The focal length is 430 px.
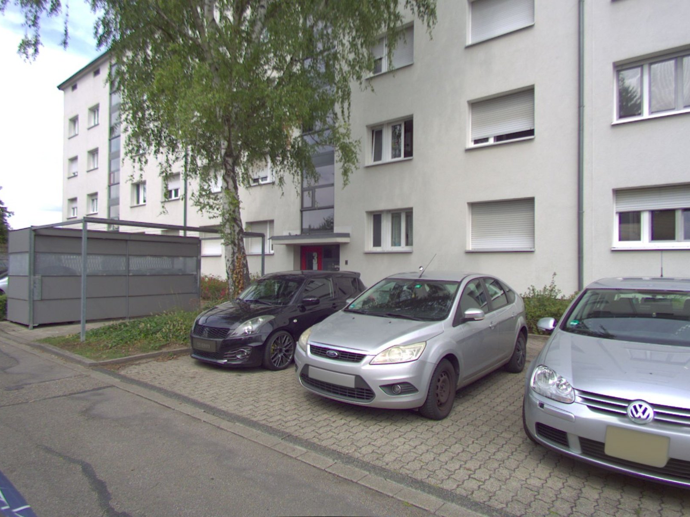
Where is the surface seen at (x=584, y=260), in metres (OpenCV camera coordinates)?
(5.49, 0.04, 10.11)

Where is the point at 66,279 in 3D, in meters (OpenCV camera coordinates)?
(-6.78, 0.49, 10.17)

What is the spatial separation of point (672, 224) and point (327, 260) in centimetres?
969

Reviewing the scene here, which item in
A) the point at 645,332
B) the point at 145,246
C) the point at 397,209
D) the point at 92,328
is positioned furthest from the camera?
the point at 397,209

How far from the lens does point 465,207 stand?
11.9m

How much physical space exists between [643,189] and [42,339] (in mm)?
12991

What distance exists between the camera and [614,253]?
387 inches

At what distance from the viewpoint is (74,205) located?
2959 cm

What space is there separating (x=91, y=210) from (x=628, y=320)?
30.6 m

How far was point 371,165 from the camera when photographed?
1381cm

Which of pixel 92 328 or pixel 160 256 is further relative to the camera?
pixel 160 256

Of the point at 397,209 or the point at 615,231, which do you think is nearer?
the point at 615,231

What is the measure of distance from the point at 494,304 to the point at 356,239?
340 inches

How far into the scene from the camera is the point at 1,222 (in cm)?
2537

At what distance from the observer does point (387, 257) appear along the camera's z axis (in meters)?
13.4

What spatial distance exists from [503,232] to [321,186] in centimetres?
643

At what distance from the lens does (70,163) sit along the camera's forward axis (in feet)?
97.8

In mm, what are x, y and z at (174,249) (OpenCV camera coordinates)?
(-4989, -251, 12388)

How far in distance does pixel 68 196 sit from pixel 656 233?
33128 millimetres

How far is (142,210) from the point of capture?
75.3 ft

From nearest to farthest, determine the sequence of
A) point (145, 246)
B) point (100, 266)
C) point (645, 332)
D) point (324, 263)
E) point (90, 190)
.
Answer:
point (645, 332) < point (100, 266) < point (145, 246) < point (324, 263) < point (90, 190)

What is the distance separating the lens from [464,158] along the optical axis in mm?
11969

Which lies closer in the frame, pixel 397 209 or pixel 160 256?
pixel 160 256
